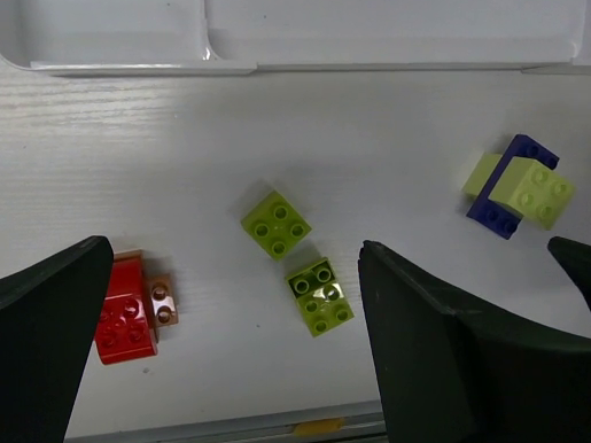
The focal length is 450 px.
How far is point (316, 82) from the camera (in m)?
0.289
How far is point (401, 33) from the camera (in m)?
0.288
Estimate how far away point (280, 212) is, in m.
0.284
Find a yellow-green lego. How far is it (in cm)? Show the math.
Position in the image: (529, 188)
Edges: (502, 173), (563, 210)
Apparent size = √((563 - 502)² + (210 - 173)²) = 71 px
Actual size ≈ 4.3 cm
Distance from the camera = focal length · actual size / apparent size = 450 · 4.3 / 71 = 27.3 cm
